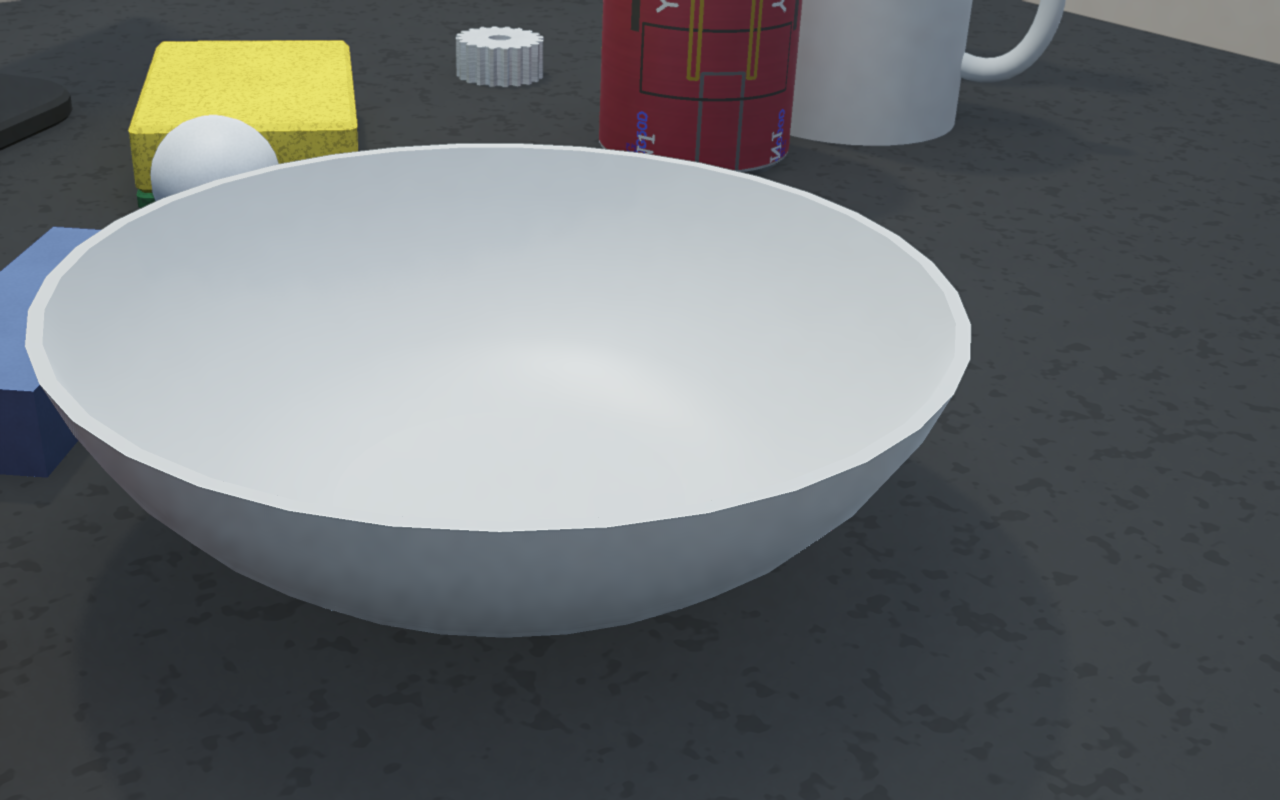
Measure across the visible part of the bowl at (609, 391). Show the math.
Actual size ~ 16.5 cm
Endpoints: (44, 391), (954, 391)
Apparent size = 954 - 44 = 910 px
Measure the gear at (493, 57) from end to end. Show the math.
Actual size ~ 3.8 cm
Endpoints: (456, 57), (542, 57)
Apparent size = 542 - 456 = 86 px
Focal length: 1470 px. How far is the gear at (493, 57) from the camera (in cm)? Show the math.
Distance from the camera = focal length * actual size / apparent size = 1470 * 3.8 / 86 = 65.0 cm
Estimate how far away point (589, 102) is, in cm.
63.0
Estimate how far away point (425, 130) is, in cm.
58.5
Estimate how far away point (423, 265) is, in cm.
38.8
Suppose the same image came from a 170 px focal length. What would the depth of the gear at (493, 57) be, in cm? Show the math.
Distance from the camera = focal length * actual size / apparent size = 170 * 3.8 / 86 = 7.5 cm
